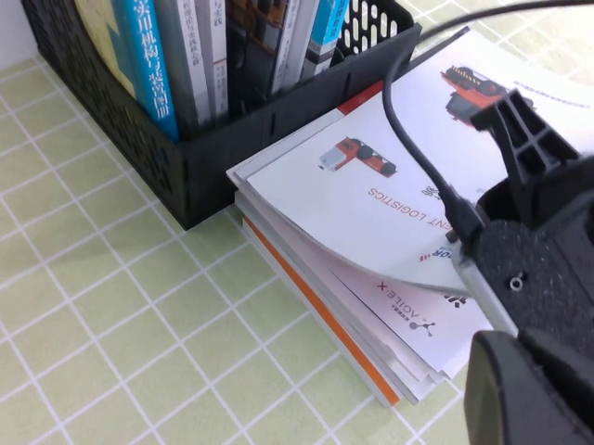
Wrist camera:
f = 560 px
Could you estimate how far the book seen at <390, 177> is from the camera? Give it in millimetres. approx. 458 millimetres
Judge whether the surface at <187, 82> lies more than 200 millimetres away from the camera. yes
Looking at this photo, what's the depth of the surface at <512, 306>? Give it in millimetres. approx. 259 millimetres
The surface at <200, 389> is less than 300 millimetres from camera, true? no
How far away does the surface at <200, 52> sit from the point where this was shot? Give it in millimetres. approx. 426 millimetres
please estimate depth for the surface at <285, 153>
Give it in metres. approx. 0.465 metres
